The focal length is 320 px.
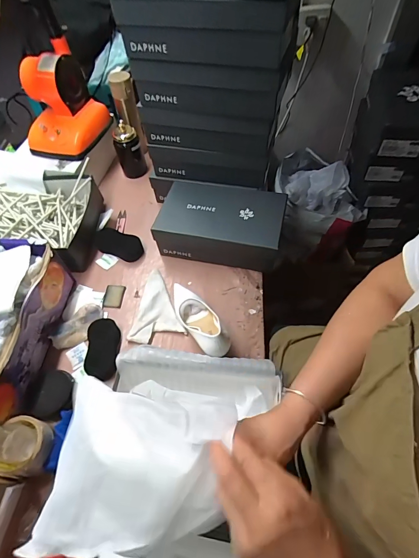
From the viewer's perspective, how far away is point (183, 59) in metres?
0.582

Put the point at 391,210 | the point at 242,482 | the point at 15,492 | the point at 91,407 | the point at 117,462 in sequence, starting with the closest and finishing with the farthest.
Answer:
the point at 242,482 < the point at 117,462 < the point at 91,407 < the point at 15,492 < the point at 391,210

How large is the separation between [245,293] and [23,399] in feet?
1.656

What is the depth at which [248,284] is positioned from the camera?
763 millimetres

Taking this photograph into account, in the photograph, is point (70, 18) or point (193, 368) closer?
point (193, 368)

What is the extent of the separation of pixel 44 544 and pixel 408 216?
1.183 meters

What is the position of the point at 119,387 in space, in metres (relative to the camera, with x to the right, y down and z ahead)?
(-0.164, 0.199, 0.586)

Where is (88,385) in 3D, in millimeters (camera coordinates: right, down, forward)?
(-155, 136, 409)

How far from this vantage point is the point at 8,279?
625 millimetres

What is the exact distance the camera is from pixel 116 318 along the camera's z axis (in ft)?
2.435

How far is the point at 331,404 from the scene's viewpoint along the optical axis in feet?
1.152

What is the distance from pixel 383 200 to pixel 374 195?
4.1 cm

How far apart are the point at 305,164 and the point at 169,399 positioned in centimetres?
102.7

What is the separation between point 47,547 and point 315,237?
3.189 ft

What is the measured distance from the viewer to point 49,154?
0.890 m

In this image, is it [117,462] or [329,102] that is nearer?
[117,462]

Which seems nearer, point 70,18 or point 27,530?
point 27,530

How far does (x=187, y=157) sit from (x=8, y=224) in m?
0.497

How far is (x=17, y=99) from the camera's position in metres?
1.088

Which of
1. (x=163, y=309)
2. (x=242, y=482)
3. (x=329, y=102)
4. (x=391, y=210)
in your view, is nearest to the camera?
(x=242, y=482)

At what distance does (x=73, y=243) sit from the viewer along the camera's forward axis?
0.809 meters

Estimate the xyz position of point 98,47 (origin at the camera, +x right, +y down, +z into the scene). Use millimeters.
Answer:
(-357, -747, 1028)

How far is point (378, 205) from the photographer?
1.028 m
